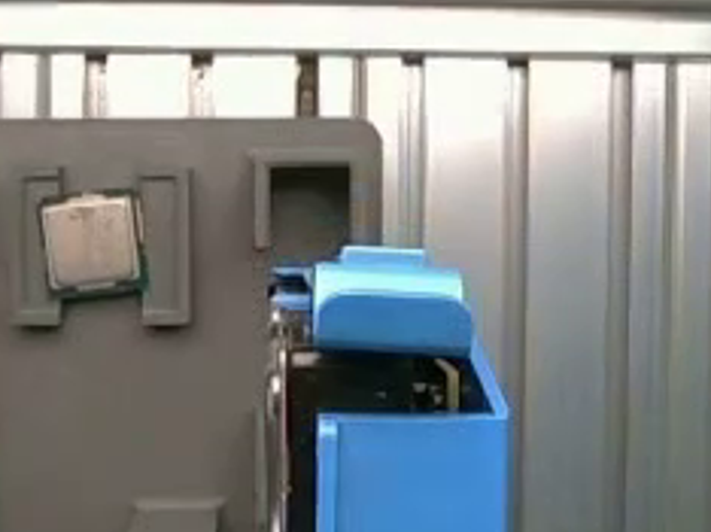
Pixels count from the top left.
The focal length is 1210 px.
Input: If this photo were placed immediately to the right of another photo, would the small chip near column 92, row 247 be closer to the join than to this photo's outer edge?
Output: Yes.
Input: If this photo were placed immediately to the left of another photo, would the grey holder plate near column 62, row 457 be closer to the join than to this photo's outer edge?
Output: No.
